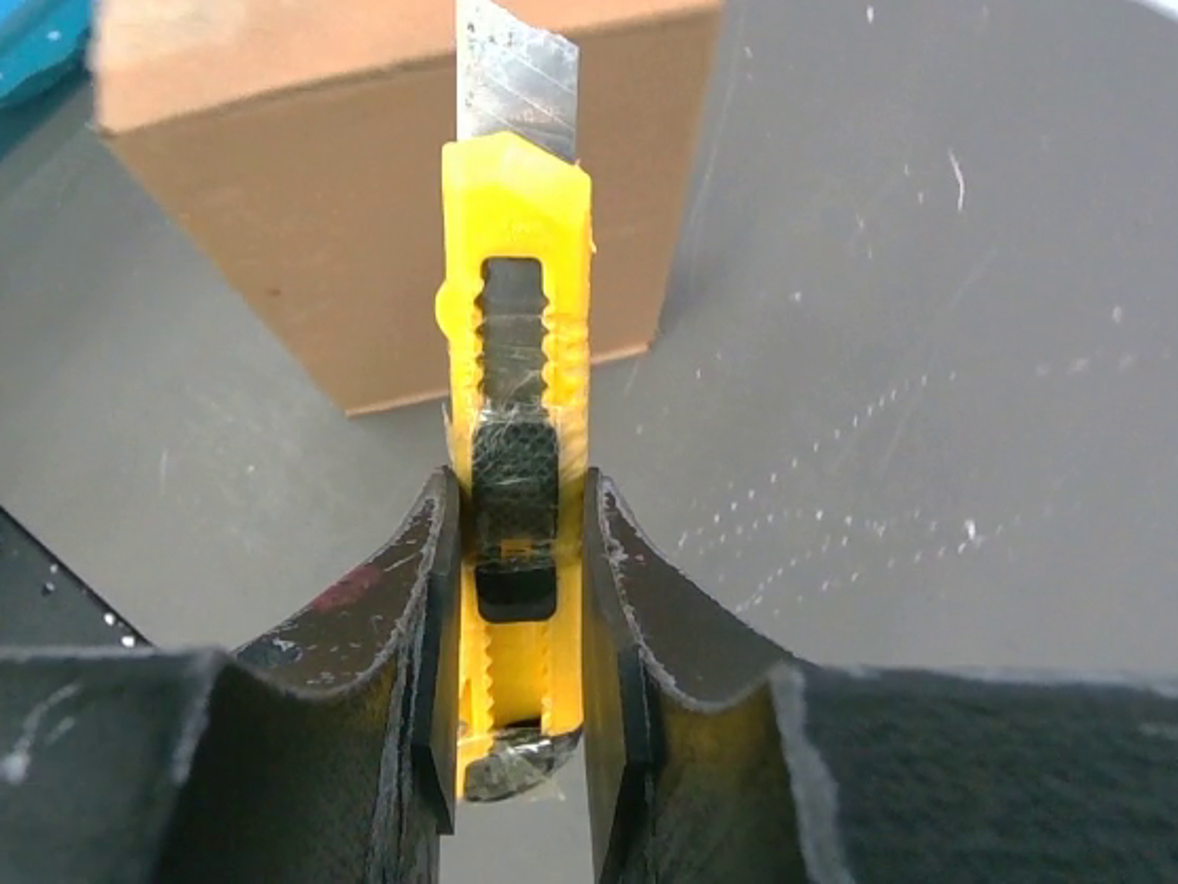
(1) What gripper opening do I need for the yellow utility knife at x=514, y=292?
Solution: 2.2 centimetres
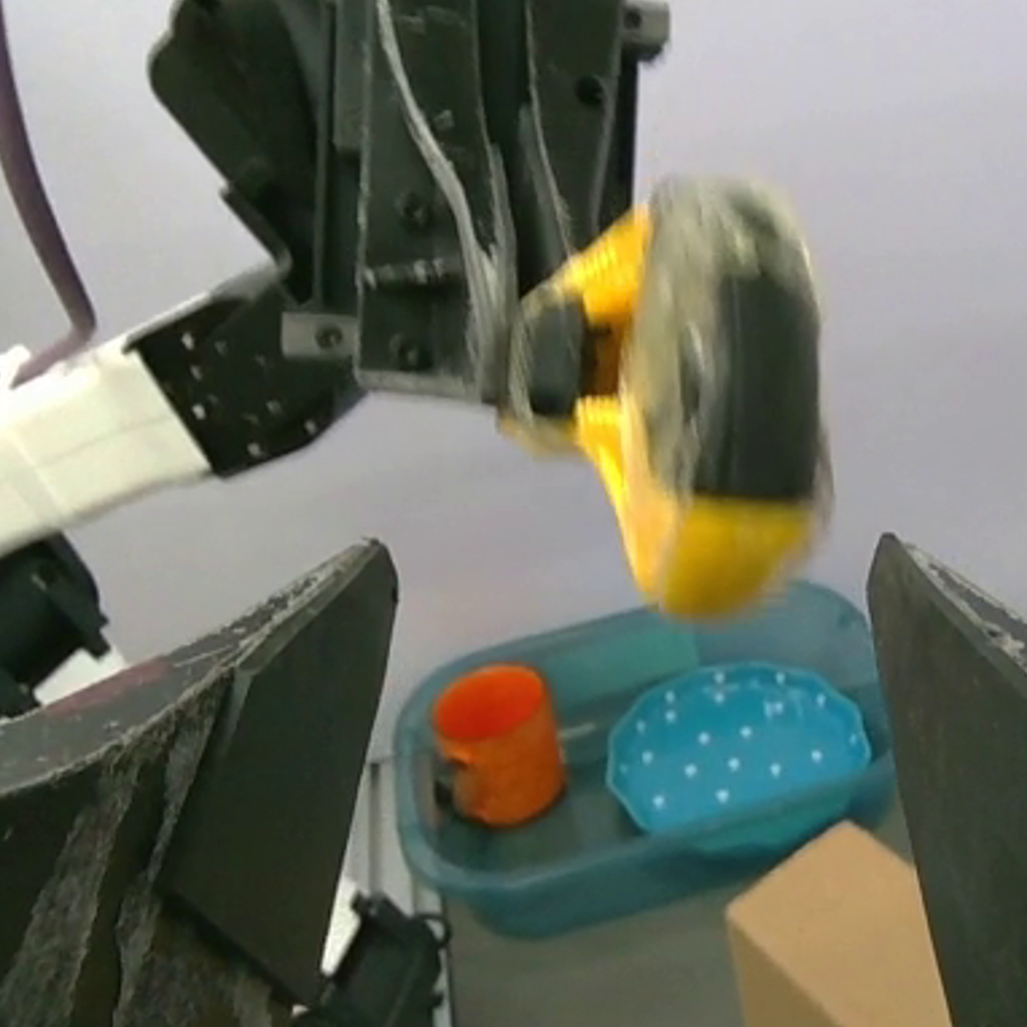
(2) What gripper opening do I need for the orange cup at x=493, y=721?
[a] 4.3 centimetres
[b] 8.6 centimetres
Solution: b
